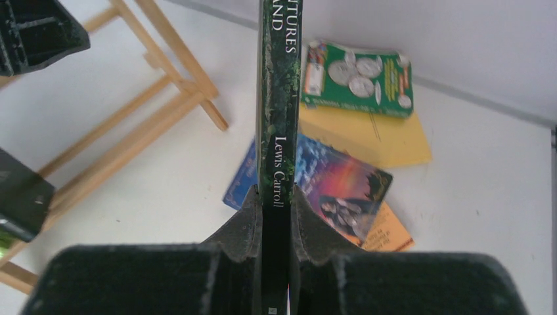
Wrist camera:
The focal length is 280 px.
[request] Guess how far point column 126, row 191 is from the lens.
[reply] around 0.445 meters
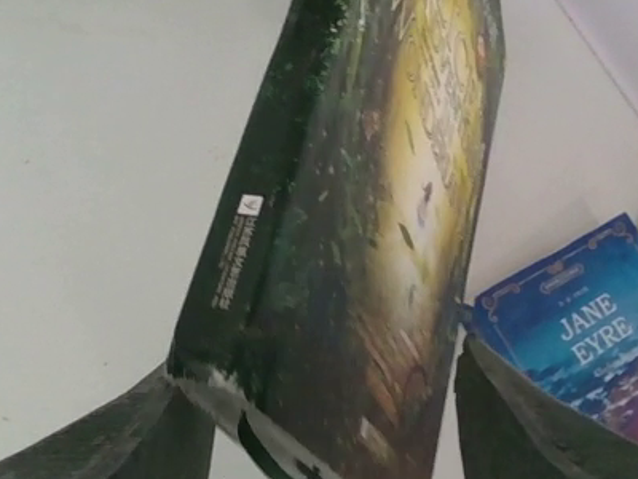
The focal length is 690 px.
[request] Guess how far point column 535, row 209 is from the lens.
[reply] around 0.552 meters
